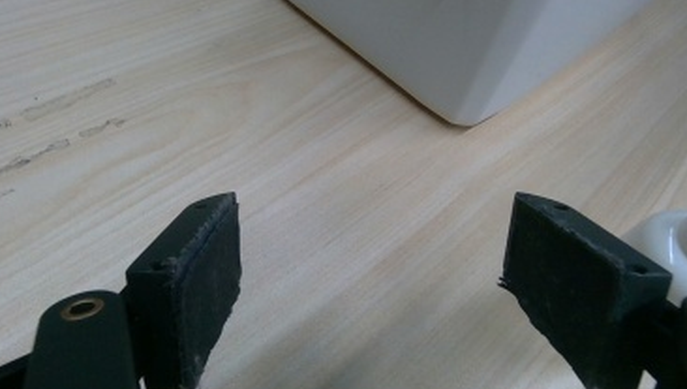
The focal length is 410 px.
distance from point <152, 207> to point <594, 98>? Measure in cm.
approx. 23.0 cm
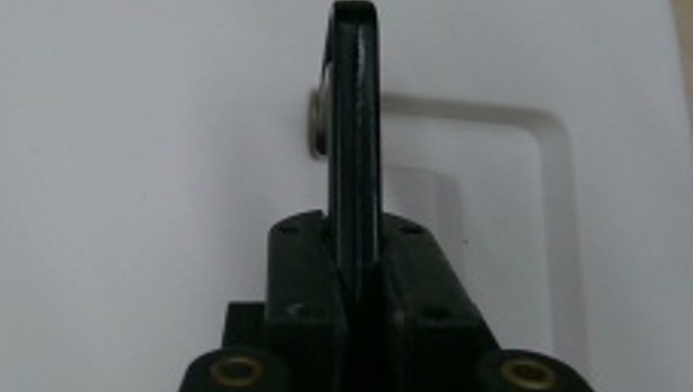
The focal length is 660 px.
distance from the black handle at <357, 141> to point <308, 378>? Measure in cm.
approx. 3.3 cm
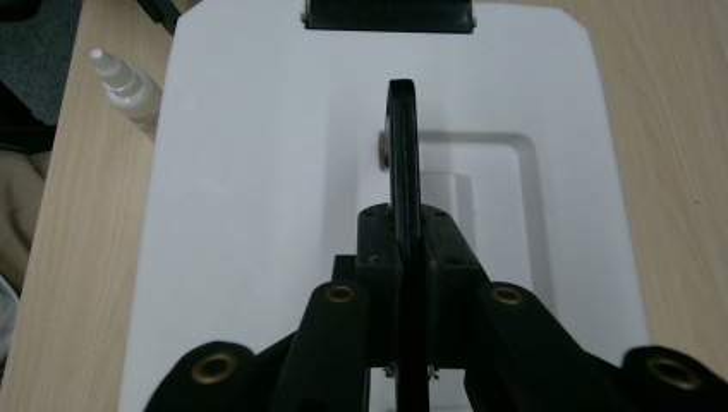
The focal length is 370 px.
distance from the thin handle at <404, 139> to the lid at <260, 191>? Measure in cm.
approx. 7.5 cm
